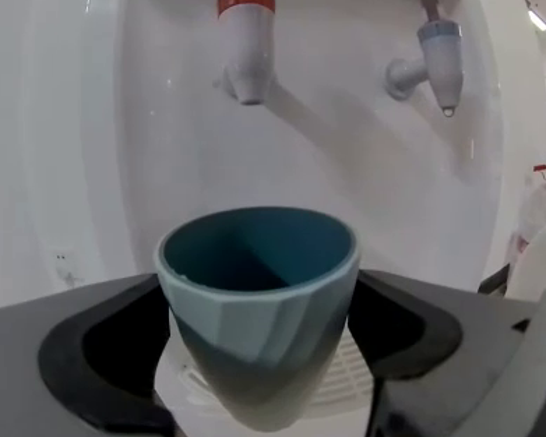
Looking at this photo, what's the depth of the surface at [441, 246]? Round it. Roughly 7 in.
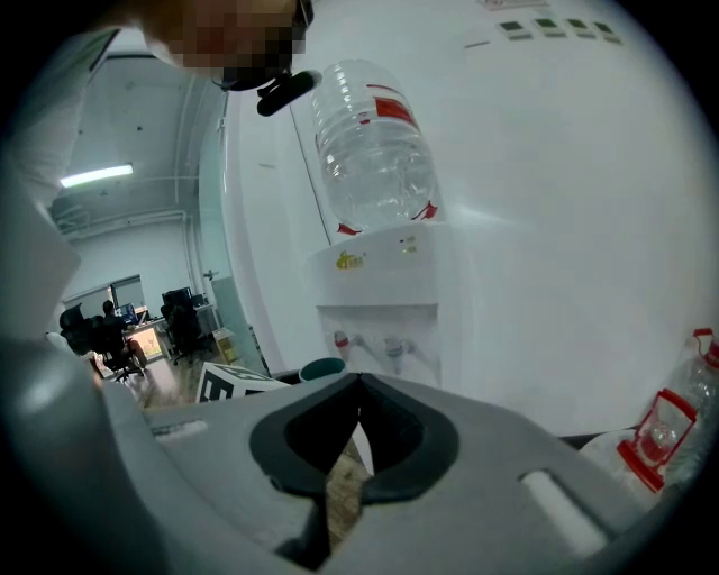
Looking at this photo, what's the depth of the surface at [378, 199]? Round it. Roughly 12 in.
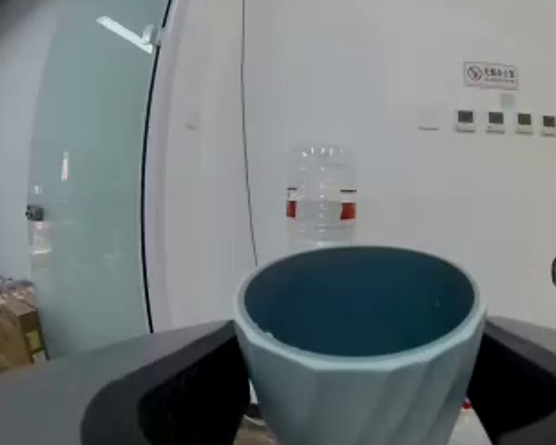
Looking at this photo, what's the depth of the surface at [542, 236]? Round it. Roughly 33 in.
